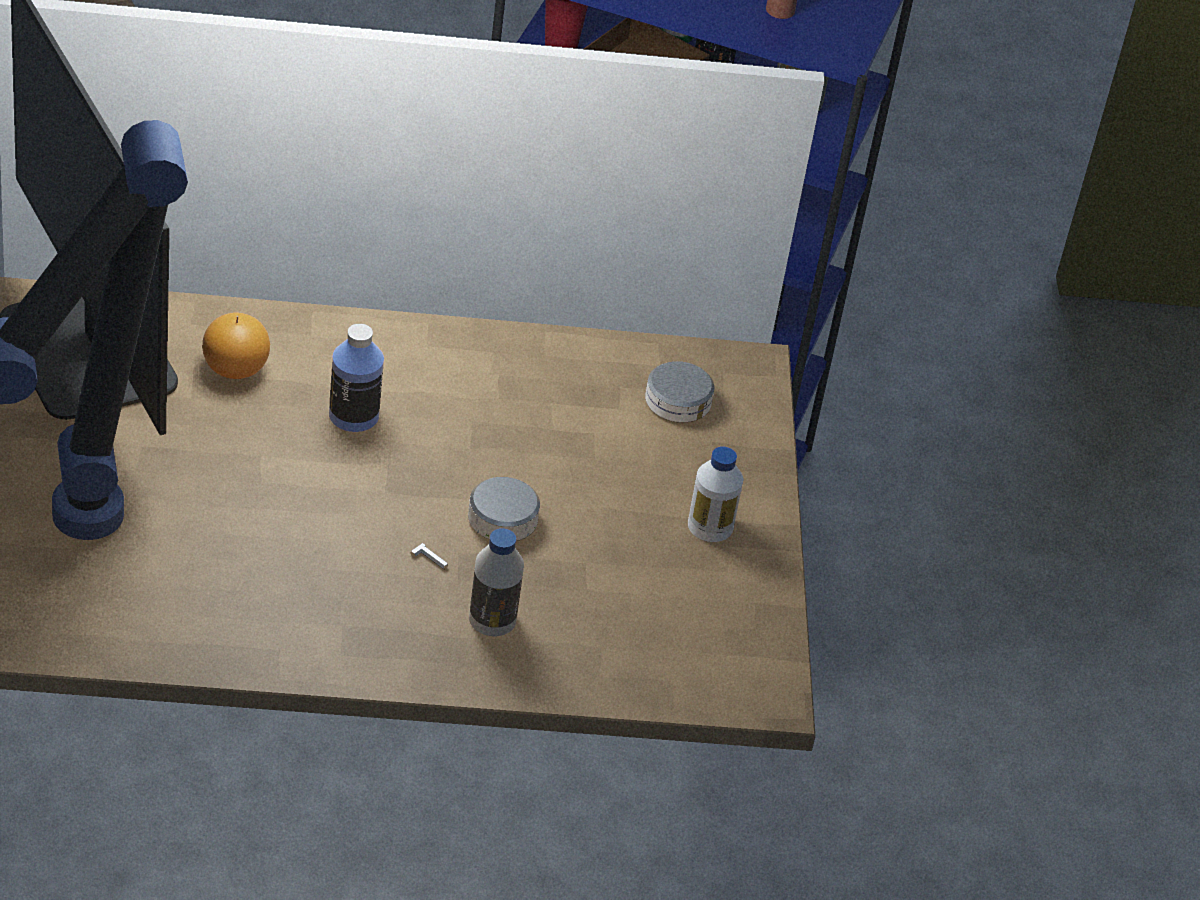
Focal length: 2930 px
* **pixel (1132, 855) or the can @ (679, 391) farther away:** pixel (1132, 855)
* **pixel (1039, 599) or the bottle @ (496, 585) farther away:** pixel (1039, 599)
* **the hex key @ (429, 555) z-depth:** 3.48 m
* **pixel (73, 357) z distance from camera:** 3.65 m
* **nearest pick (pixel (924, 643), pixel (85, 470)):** pixel (85, 470)
